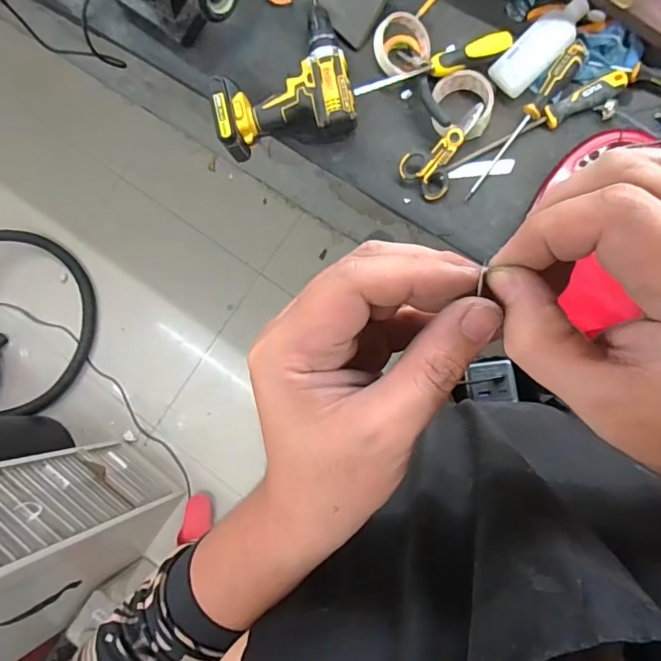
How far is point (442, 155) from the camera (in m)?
0.699
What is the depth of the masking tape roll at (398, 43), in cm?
72.7
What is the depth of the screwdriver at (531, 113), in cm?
70.1
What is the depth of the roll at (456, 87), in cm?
71.1
